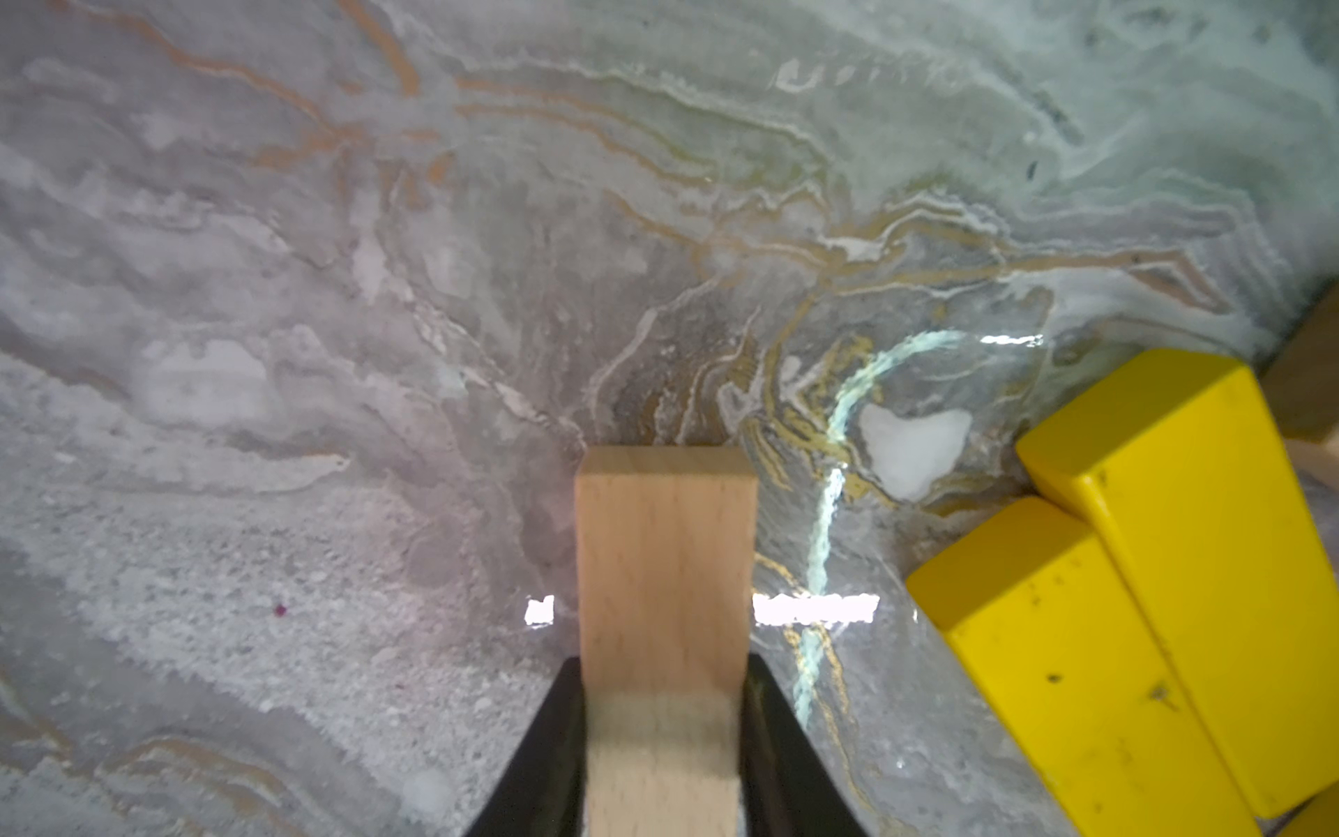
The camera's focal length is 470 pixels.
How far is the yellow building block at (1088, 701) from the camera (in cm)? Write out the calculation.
Actual size ≈ 3.0 cm
Edge pixels: (1021, 749), (1159, 653)
Size in the image = √((1159 − 1021)² + (749 − 653)²) = 168 px
Depth = focal length × actual size ÷ size in the image = 470 × 3.0 ÷ 168 = 8.4 cm
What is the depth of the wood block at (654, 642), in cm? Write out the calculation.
Actual size ≈ 2.9 cm
Edge pixels: (580, 642), (748, 642)
Size in the image = 748 − 580 = 168 px
Depth = focal length × actual size ÷ size in the image = 470 × 2.9 ÷ 168 = 8.1 cm
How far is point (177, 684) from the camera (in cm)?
9.8
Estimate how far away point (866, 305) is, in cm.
8.3
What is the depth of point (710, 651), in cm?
8.0
